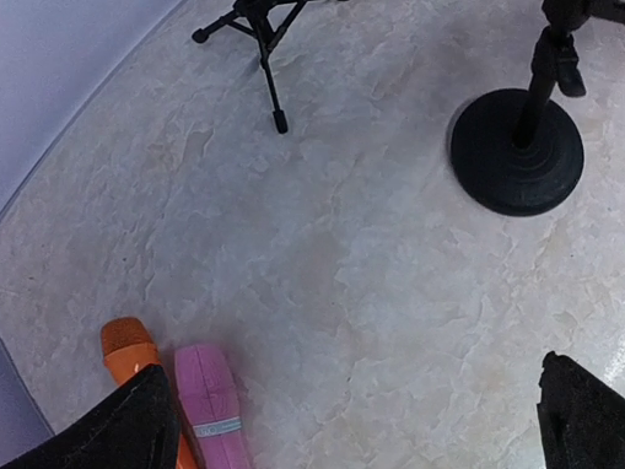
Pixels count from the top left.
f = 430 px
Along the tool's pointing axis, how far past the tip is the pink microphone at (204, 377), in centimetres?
12.3 cm.
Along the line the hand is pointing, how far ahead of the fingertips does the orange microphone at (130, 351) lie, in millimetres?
140 mm.
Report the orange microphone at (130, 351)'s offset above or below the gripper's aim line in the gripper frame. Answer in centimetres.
Down: 16.6 cm.
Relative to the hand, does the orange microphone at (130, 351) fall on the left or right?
Left.
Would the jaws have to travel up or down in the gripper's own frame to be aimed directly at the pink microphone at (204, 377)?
Down.
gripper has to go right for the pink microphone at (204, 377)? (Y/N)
N.
